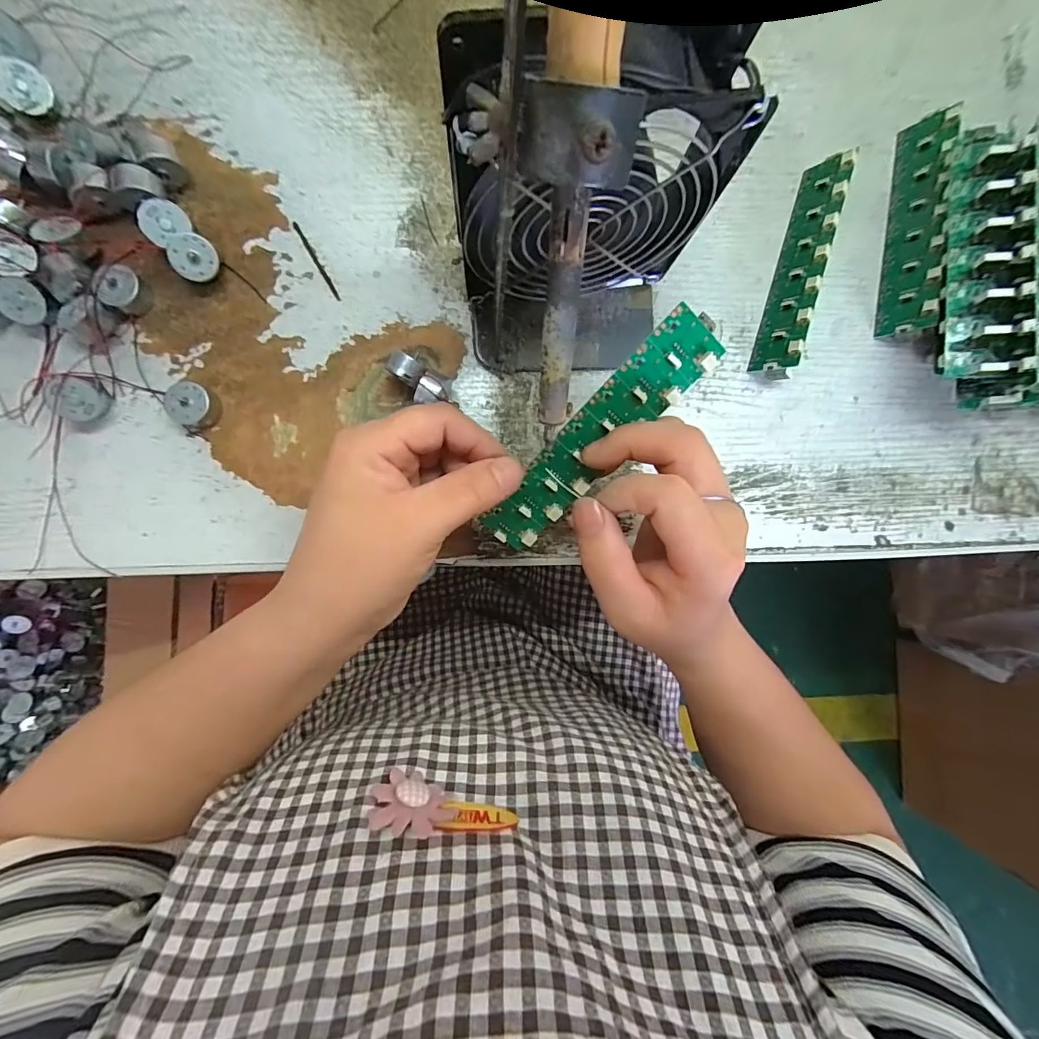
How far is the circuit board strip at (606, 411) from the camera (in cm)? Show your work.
Edges: (713, 321), (495, 539)
Physical size ≈ 14.8 cm
Apparent size = √((713 − 495)² + (539 − 321)²) = 308 px
Focal length ≈ 440 px
Depth = focal length × physical size / apparent size = 440 × 14.8 / 308 = 21.1 cm
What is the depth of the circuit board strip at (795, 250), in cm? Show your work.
Edges: (833, 155), (771, 370)
Physical size ≈ 13.7 cm
Apparent size = √((833 − 771)² + (370 − 155)²) = 224 px
Depth = focal length × physical size / apparent size = 440 × 13.7 / 224 = 26.9 cm
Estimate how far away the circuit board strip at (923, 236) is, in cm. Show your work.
Edges: (930, 113), (905, 334)
Physical size ≈ 13.7 cm
Apparent size = √((930 − 905)² + (334 − 113)²) = 222 px
Depth = focal length × physical size / apparent size = 440 × 13.7 / 222 = 27.2 cm
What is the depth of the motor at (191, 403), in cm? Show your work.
Edges: (166, 390), (216, 423)
Physical size ≈ 3.4 cm
Apparent size = √((216 − 166)² + (423 − 390)²) = 60 px
Depth = focal length × physical size / apparent size = 440 × 3.4 / 60 = 24.9 cm
